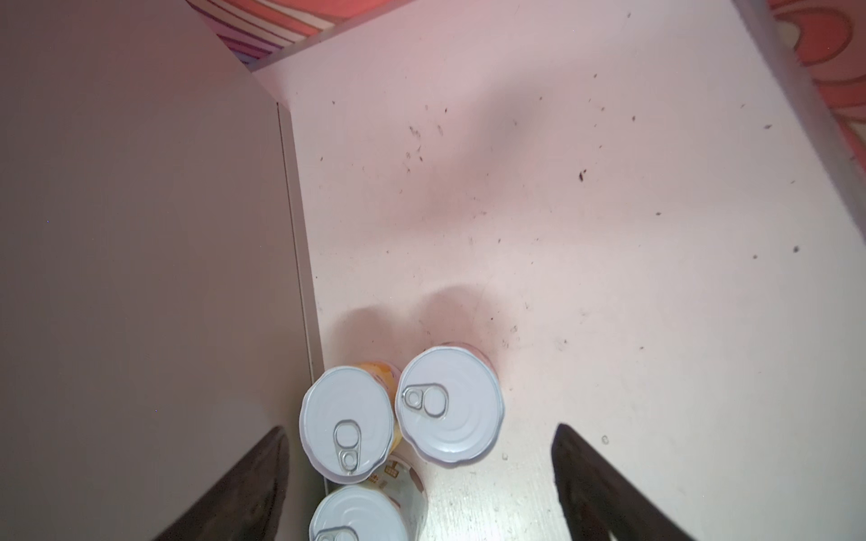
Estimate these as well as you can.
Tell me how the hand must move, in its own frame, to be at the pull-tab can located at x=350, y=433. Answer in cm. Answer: left by 4.5 centimetres, down by 11.2 centimetres and forward by 8.6 centimetres
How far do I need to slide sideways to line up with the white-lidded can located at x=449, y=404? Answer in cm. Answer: right by 2.6 centimetres
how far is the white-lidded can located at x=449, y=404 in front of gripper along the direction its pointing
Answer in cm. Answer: 8.6 centimetres
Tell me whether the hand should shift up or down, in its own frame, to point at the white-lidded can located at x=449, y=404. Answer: down
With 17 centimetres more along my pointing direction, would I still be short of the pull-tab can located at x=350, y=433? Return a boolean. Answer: false
